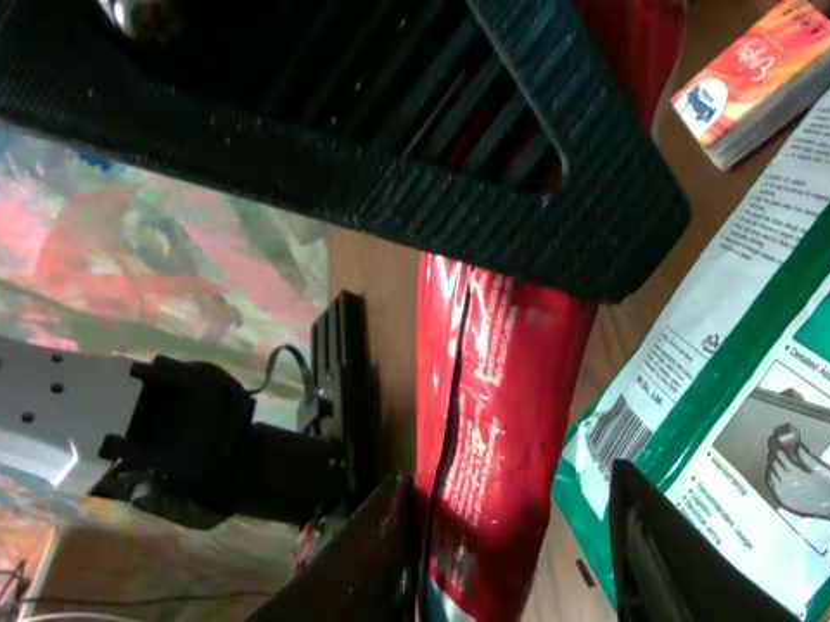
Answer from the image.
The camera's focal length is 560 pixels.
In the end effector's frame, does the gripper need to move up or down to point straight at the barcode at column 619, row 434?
down
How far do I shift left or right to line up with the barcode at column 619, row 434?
2.0 in right
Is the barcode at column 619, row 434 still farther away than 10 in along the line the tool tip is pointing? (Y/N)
N
